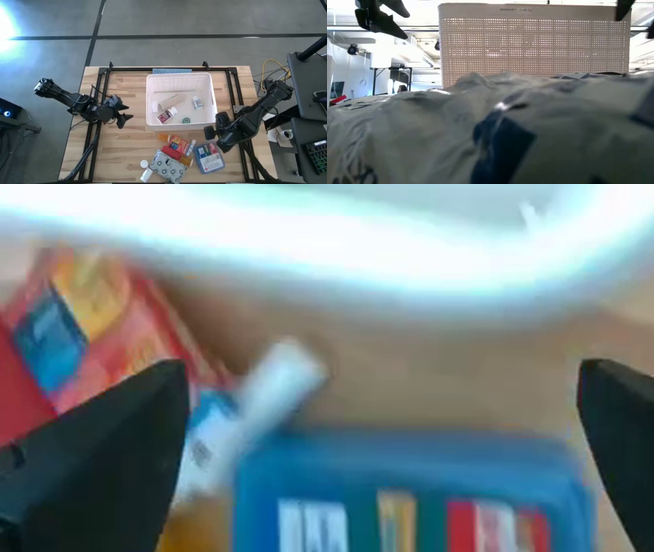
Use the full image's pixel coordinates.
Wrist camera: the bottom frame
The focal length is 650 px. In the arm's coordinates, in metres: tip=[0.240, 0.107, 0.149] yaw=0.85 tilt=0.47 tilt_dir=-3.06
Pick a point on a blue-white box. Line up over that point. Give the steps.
Blue-white box: at (392, 538)
Where the gripper would land: (506, 318)
Offset right in the picture ≈ -0.036 m
Offset up in the picture ≈ -0.079 m
Picture right, in the arm's axes = (cos(yaw), sin(yaw)) = (cos(0.85), sin(0.85)) = (0.660, 0.751)
Picture up, in the arm's axes = (-sin(yaw), cos(yaw)) = (-0.751, 0.660)
Move = offset right · picture right + offset up · picture up = -0.036 · (0.660, 0.751) + (-0.079) · (-0.751, 0.660) = (0.036, -0.079) m
Target = tip + move = (0.240, 0.107) + (0.036, -0.079) = (0.276, 0.028) m
Length of the move = √(0.036² + (-0.079)²) = 0.087 m
Lined up before moving (within 0.02 m)? 0.087 ≥ 0.02, so no
